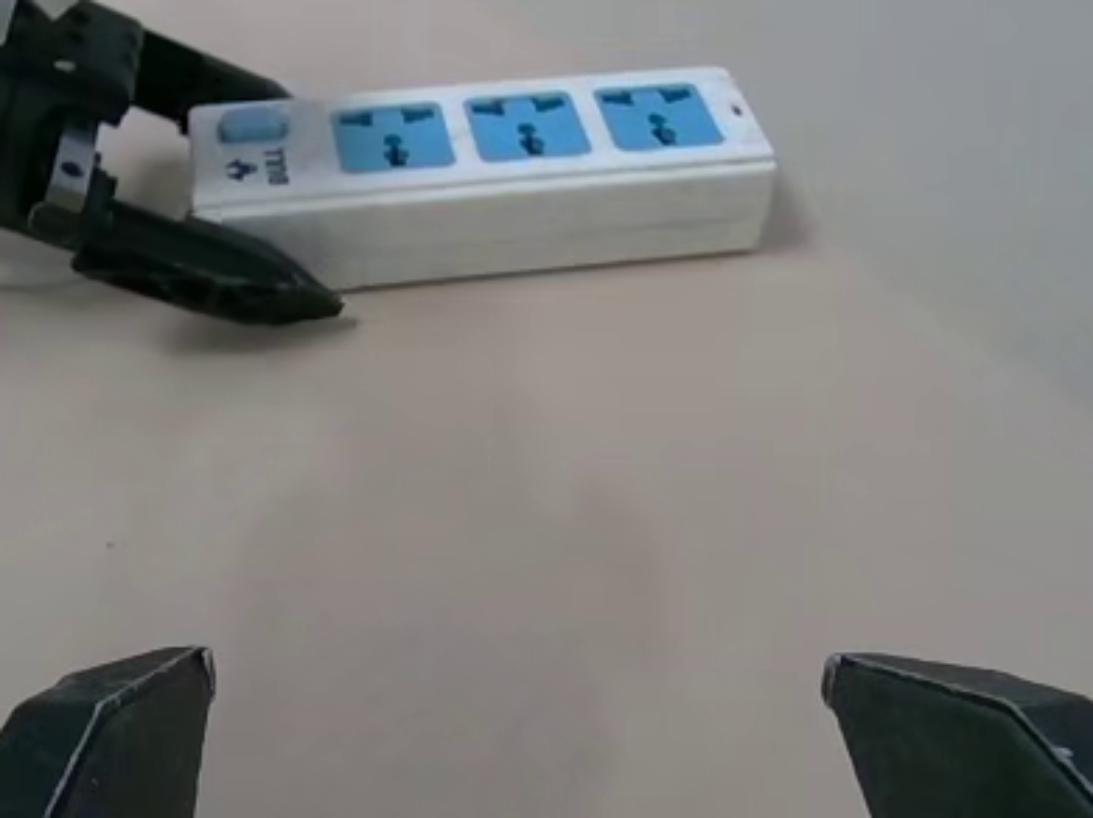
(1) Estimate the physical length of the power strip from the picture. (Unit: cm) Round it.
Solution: My estimate is 17 cm.
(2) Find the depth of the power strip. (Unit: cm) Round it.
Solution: Close to 32 cm.
